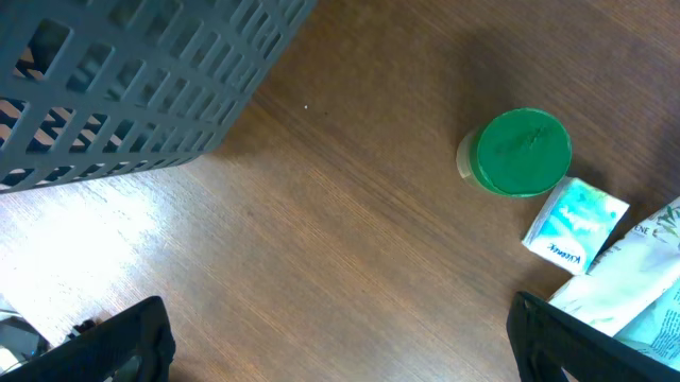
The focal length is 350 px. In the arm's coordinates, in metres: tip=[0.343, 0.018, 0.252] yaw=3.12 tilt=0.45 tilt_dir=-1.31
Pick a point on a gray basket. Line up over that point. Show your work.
Gray basket: at (133, 74)
Going straight down, the gripper lands at: (375, 220)
Gap right in the picture ≈ -0.124 m
Gap up in the picture ≈ 0.094 m
Picture right, in the arm's axes = (cos(yaw), sin(yaw)) = (cos(3.12), sin(3.12)) = (-1.000, 0.022)
Picture up, in the arm's axes = (-sin(yaw), cos(yaw)) = (-0.022, -1.000)
Move = gap right · picture right + gap up · picture up = -0.124 · (-1.000, 0.022) + 0.094 · (-0.022, -1.000) = (0.122, -0.097) m
Target = tip + move = (0.343, 0.018) + (0.122, -0.097) = (0.465, -0.079) m
Length of the move = √(0.122² + (-0.097)²) = 0.156 m
Lined up before moving (within 0.02 m)? 0.156 ≥ 0.02, so no
